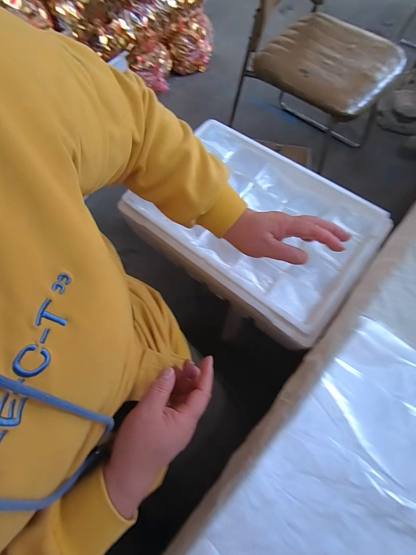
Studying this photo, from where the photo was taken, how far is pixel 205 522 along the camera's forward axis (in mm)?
313

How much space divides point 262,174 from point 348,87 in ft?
1.71

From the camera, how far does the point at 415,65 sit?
1143 millimetres

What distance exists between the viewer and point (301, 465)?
327mm

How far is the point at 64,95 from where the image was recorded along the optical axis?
0.19 m

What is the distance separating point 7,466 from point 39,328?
0.09 metres

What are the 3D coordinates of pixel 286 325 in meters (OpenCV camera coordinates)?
(0.132, 0.080, 0.457)

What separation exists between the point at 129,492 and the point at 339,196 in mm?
569

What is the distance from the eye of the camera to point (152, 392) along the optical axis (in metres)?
0.30

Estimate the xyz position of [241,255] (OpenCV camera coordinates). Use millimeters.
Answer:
(64, -41, 515)

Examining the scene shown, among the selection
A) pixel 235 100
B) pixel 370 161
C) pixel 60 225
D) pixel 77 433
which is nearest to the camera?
pixel 60 225

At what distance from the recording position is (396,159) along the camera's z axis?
1.17m

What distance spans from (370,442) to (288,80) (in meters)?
0.94

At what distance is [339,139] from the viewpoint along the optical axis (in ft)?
3.99

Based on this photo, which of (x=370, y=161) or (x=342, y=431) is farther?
(x=370, y=161)

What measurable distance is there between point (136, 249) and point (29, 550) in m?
0.88

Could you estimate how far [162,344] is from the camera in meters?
0.40

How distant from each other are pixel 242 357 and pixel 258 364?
5.3 cm

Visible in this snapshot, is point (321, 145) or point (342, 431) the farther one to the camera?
point (321, 145)

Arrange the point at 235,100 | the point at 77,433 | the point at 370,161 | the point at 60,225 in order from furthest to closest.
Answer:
1. the point at 235,100
2. the point at 370,161
3. the point at 77,433
4. the point at 60,225

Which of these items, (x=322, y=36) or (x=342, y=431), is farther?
(x=322, y=36)

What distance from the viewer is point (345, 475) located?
32.0 cm

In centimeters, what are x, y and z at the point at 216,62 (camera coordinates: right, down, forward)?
(4.2, -104.9, 132.4)
